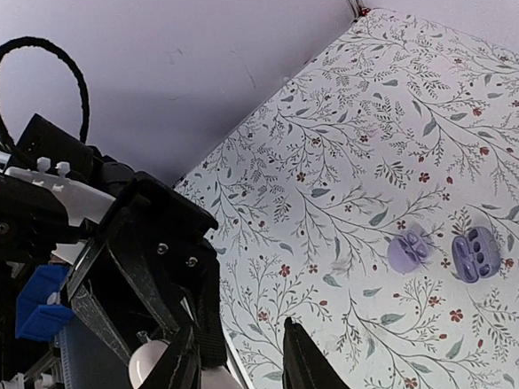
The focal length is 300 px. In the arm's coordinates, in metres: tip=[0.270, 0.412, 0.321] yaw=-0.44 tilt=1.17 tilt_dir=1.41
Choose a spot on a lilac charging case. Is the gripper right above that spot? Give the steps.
Lilac charging case: pixel (476, 255)
Going straight down, the gripper lands at: (382, 352)
Gap right in the image ≈ 0.142 m
Gap up in the image ≈ 0.077 m
Image right, in the arm's axes = (cos(yaw), sin(yaw)) = (cos(-0.44), sin(-0.44)) = (0.905, -0.426)
Image up, in the arm's axes = (-sin(yaw), cos(yaw)) = (0.426, 0.905)
Move = gap right · image right + gap up · image up = 0.142 · (0.905, -0.426) + 0.077 · (0.426, 0.905) = (0.161, 0.009) m
New position = tip + move = (0.270, 0.412) + (0.161, 0.009) = (0.431, 0.421) m
Distance to move = √(0.161² + 0.009²) = 0.161 m
Lined up (within 0.02 m)? 0.161 ≥ 0.02, so no
